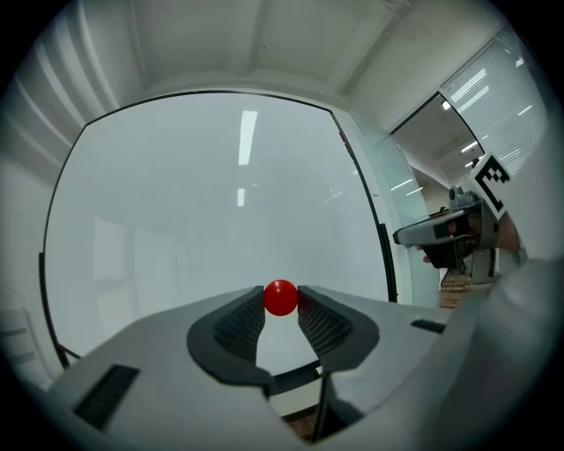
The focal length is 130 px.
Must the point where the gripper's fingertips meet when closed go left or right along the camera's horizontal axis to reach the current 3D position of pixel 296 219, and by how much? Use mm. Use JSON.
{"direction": "right", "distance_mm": 29}

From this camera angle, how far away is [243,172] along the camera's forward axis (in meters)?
0.300

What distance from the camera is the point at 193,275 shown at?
0.717 feet

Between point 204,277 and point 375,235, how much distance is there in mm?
480

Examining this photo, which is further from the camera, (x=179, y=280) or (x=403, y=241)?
(x=179, y=280)

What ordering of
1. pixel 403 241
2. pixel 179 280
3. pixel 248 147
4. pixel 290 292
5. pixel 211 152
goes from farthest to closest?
pixel 248 147 → pixel 211 152 → pixel 179 280 → pixel 403 241 → pixel 290 292

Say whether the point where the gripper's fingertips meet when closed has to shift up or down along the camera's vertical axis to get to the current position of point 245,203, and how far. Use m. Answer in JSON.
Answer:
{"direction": "up", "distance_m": 0.095}

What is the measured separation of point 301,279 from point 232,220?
0.193 m

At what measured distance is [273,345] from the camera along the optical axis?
220mm

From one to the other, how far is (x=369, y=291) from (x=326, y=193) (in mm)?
308

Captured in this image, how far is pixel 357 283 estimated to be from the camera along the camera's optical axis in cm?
31.0

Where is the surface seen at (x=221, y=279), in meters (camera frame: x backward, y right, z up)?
(-0.232, -0.112, -0.108)

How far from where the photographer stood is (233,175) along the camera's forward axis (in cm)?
29.2

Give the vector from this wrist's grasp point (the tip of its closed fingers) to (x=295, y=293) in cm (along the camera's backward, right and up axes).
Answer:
(0.9, 0.4, -0.4)

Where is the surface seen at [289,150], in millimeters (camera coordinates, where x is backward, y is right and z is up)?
(-358, 27, 211)

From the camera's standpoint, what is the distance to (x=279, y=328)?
23.4 cm

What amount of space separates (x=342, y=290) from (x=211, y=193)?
38.2 centimetres

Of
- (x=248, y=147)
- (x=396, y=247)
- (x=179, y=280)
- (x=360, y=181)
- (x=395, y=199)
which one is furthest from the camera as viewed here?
(x=395, y=199)

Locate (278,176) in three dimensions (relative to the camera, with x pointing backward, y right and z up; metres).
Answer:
(-0.323, -0.006, 0.116)

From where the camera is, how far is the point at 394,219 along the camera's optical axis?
881 millimetres

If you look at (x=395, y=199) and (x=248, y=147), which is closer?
(x=248, y=147)

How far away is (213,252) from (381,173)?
1.325 meters

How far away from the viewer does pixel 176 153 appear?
26.4cm

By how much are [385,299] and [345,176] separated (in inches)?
16.66

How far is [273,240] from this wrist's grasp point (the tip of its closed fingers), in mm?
172

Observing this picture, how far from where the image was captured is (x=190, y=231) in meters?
0.237
